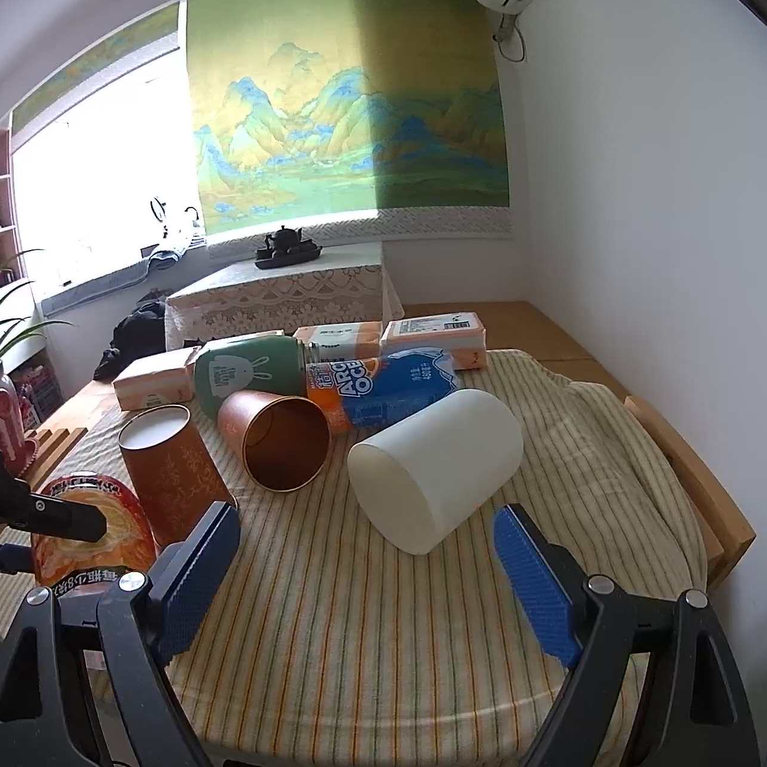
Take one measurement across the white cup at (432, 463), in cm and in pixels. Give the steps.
Real span ~ 11.4 cm
Edge pixels: (368, 518), (503, 403)
Span in the image = sqrt((503 - 368)**2 + (518 - 403)**2) = 177 px
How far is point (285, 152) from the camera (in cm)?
137.9
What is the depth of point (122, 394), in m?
0.402
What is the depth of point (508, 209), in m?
1.474
